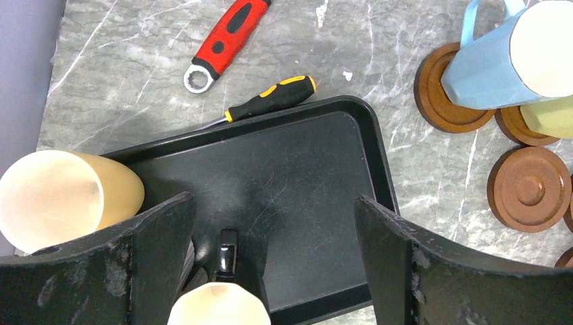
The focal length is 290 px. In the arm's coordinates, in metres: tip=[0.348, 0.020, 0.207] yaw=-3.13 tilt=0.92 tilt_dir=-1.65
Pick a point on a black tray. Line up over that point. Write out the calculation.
Black tray: pixel (275, 170)
Going straight down, the gripper lands at: (260, 183)
Gap right in the image ≈ 0.016 m
Gap up in the image ≈ 0.015 m
Image right, in the arm's axes = (cos(yaw), sin(yaw)) = (cos(-3.13), sin(-3.13)) = (-1.000, -0.012)
Image up, in the arm's axes = (-sin(yaw), cos(yaw)) = (0.012, -1.000)
Move = gap right × image right + gap up × image up = 0.016 × (-1.000, -0.012) + 0.015 × (0.012, -1.000) = (-0.016, -0.015) m
Target = tip + move = (0.348, 0.020) + (-0.016, -0.015) = (0.332, 0.005) m
Distance to move = √((-0.016)² + (-0.015)²) = 0.022 m
Lined up to begin with (within 0.02 m)? 0.022 ≥ 0.02, so no
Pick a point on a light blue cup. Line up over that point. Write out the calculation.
Light blue cup: pixel (490, 79)
Going straight down, the gripper lands at: (260, 183)
Gap right in the image ≈ 0.209 m
Gap up in the image ≈ 0.102 m
Image right, in the arm's axes = (cos(yaw), sin(yaw)) = (cos(-3.13), sin(-3.13)) = (-1.000, -0.012)
Image up, in the arm's axes = (-sin(yaw), cos(yaw)) = (0.012, -1.000)
Move = gap right × image right + gap up × image up = 0.209 × (-1.000, -0.012) + 0.102 × (0.012, -1.000) = (-0.208, -0.105) m
Target = tip + move = (0.348, 0.020) + (-0.208, -0.105) = (0.140, -0.085) m
Distance to move = √((-0.208)² + (-0.105)²) = 0.233 m
Lined up to begin with (within 0.02 m)? 0.233 ≥ 0.02, so no
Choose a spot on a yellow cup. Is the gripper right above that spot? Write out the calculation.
Yellow cup: pixel (70, 192)
Going straight down, the gripper lands at: (260, 183)
Gap right in the image ≈ -0.182 m
Gap up in the image ≈ -0.008 m
Image right, in the arm's axes = (cos(yaw), sin(yaw)) = (cos(-3.13), sin(-3.13)) = (-1.000, -0.012)
Image up, in the arm's axes = (-sin(yaw), cos(yaw)) = (0.012, -1.000)
Move = gap right × image right + gap up × image up = -0.182 × (-1.000, -0.012) + (-0.008) × (0.012, -1.000) = (0.182, 0.010) m
Target = tip + move = (0.348, 0.020) + (0.182, 0.010) = (0.530, 0.030) m
Distance to move = √(0.182² + 0.010²) = 0.182 m
Lined up (within 0.02 m)? 0.182 ≥ 0.02, so no
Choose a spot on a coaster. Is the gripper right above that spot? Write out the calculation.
Coaster: pixel (530, 181)
Going straight down, the gripper lands at: (260, 183)
Gap right in the image ≈ 0.345 m
Gap up in the image ≈ 0.005 m
Image right, in the arm's axes = (cos(yaw), sin(yaw)) = (cos(-3.13), sin(-3.13)) = (-1.000, -0.012)
Image up, in the arm's axes = (-sin(yaw), cos(yaw)) = (0.012, -1.000)
Move = gap right × image right + gap up × image up = 0.345 × (-1.000, -0.012) + 0.005 × (0.012, -1.000) = (-0.345, -0.009) m
Target = tip + move = (0.348, 0.020) + (-0.345, -0.009) = (0.003, 0.011) m
Distance to move = √((-0.345)² + (-0.009)²) = 0.345 m
Lined up (within 0.02 m)? 0.345 ≥ 0.02, so no
